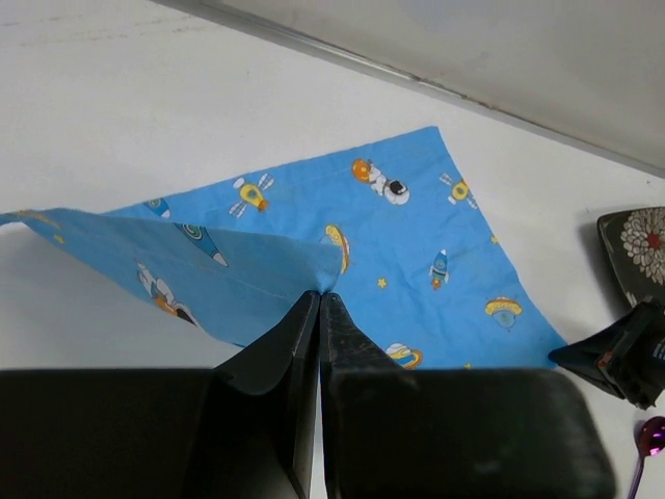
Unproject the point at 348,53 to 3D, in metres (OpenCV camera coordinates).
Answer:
(0.019, -0.286, 0.573)

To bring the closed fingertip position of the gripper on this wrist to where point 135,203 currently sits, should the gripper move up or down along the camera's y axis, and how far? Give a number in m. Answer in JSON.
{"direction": "up", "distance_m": 0.069}

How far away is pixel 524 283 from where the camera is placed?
53.6 centimetres

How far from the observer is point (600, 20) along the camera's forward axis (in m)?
0.501

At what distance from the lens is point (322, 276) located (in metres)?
0.153

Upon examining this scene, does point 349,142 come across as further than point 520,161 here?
No

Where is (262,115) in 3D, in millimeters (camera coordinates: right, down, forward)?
(-89, -170, 495)

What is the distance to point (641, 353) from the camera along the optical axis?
40.0 cm

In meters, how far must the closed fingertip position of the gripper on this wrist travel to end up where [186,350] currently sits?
0.279

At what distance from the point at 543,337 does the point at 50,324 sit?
21.43 inches

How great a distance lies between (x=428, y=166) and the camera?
1.806ft

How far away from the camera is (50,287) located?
1.200 ft

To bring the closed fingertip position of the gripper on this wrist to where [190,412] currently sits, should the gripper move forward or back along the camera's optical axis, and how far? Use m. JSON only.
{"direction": "back", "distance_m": 0.115}

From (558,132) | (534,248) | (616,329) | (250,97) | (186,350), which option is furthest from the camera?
(558,132)

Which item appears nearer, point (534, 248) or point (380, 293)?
point (380, 293)

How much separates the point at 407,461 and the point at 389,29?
61.2 centimetres

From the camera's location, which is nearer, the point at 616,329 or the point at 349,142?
the point at 616,329

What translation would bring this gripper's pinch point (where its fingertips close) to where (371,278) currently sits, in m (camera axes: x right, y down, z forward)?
(0.047, 0.010, 0.317)

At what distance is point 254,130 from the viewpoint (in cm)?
48.4

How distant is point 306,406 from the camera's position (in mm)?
103

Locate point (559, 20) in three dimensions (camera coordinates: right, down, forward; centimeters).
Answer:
(28.2, -29.6, 50.6)

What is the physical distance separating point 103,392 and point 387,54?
632mm

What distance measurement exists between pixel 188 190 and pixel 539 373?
444 millimetres

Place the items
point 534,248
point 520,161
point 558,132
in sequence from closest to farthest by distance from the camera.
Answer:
point 534,248, point 520,161, point 558,132

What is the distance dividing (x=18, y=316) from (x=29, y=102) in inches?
8.80

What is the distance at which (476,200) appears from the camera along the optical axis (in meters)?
0.557

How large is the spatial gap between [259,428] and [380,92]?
581 millimetres
